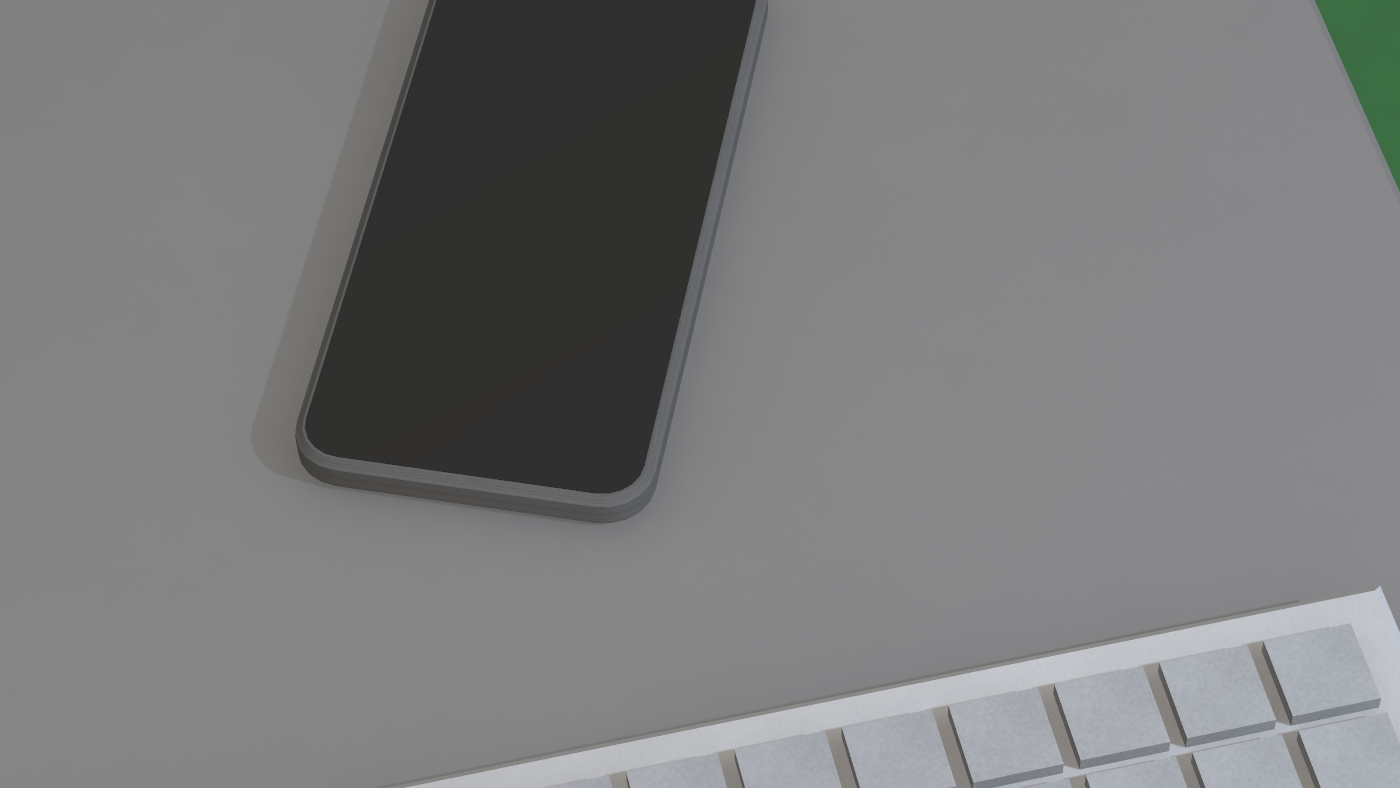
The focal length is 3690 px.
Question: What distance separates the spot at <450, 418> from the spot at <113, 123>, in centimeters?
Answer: 10.9 centimetres.

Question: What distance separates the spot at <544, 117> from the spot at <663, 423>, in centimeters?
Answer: 7.9 centimetres.

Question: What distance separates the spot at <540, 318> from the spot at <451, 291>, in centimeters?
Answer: 1.9 centimetres.

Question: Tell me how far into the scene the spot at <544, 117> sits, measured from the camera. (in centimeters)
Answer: 73.4 centimetres.

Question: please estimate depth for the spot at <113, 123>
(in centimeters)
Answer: 74.6 centimetres.

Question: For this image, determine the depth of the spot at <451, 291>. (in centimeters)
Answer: 70.7 centimetres.

